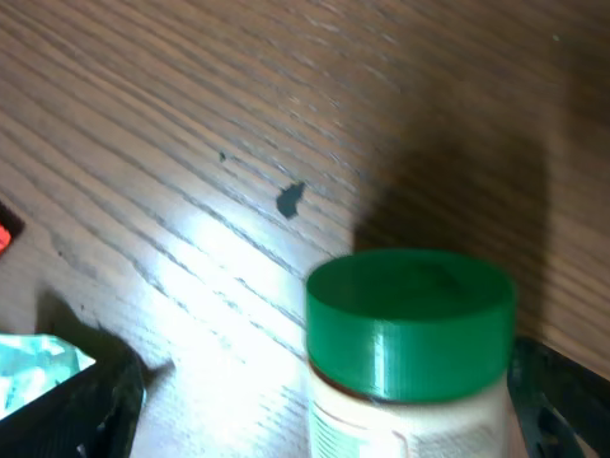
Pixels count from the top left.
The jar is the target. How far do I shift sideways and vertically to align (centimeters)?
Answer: 2.2cm right; 0.4cm up
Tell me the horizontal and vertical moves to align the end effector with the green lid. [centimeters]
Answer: 1.6cm right; 0.0cm up
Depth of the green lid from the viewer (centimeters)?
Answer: 10.4cm
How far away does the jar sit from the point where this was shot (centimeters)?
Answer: 10.2cm
